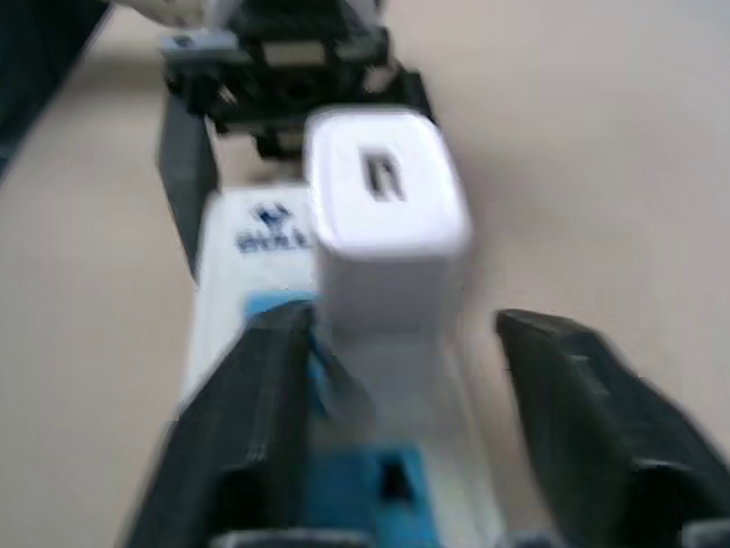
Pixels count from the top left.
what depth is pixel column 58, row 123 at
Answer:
around 27.2 cm
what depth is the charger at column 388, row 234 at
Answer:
around 8.7 cm
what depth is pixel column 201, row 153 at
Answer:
around 16.9 cm
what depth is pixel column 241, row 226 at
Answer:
around 14.5 cm
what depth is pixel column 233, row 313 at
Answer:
around 11.9 cm
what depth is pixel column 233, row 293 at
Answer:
around 12.3 cm
